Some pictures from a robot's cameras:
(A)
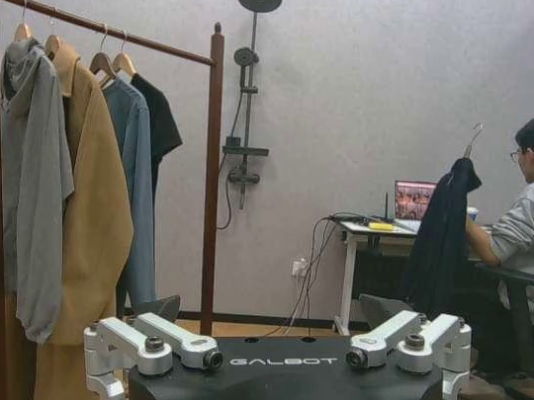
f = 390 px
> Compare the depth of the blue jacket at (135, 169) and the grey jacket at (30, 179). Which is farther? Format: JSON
{"value": "blue jacket"}
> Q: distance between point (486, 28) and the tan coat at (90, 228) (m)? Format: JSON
{"value_m": 2.45}
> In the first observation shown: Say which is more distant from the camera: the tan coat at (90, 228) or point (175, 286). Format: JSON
{"value": "point (175, 286)"}
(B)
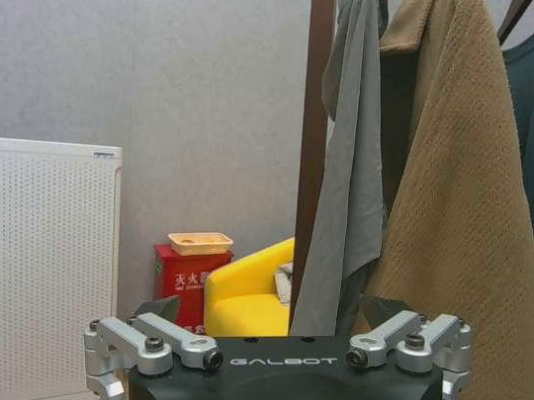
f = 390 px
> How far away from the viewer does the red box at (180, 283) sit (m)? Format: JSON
{"value_m": 1.47}
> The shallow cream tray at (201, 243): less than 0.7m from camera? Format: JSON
{"value": false}
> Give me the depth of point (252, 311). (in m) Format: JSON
{"value_m": 1.38}
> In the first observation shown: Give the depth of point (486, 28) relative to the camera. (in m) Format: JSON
{"value_m": 2.32}
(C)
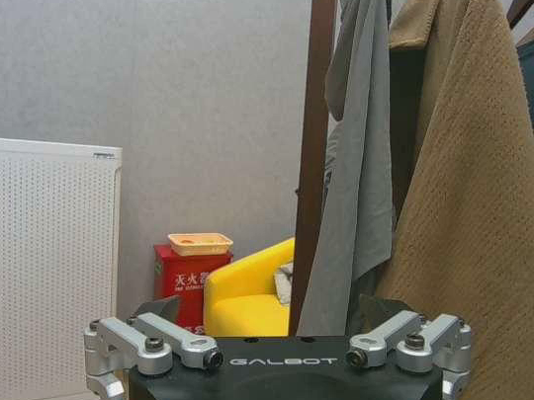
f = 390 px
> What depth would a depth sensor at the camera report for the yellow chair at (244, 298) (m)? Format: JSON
{"value_m": 1.49}
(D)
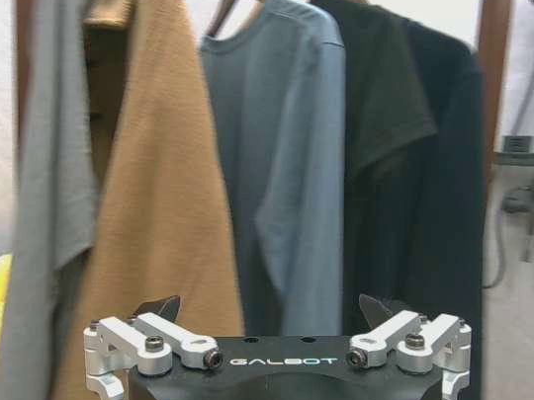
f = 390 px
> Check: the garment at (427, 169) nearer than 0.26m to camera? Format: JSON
{"value": false}
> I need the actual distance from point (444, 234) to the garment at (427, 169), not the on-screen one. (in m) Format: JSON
{"value_m": 0.09}
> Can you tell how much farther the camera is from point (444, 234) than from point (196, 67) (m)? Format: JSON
{"value_m": 0.09}
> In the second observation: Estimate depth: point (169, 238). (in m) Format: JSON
{"value_m": 1.48}
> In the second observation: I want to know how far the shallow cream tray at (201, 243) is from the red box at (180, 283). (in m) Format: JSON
{"value_m": 0.18}
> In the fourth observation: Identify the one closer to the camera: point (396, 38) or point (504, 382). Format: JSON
{"value": "point (396, 38)"}
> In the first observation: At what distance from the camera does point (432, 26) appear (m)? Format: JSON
{"value_m": 2.31}
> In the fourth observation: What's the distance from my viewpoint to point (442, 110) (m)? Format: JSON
{"value_m": 0.55}
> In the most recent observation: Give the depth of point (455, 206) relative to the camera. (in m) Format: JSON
{"value_m": 0.51}
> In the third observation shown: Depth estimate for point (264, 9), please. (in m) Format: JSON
{"value_m": 1.48}
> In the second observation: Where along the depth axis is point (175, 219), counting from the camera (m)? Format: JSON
{"value_m": 1.52}
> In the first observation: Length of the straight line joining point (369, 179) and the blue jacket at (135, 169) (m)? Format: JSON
{"value_m": 1.67}
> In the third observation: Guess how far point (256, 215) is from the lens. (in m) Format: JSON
{"value_m": 1.64}
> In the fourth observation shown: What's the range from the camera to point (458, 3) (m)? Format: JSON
{"value_m": 1.49}
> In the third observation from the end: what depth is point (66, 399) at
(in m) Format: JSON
{"value_m": 1.23}
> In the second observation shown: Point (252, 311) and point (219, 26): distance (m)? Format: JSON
{"value_m": 1.04}
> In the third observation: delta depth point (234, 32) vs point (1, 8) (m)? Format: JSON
{"value_m": 0.28}
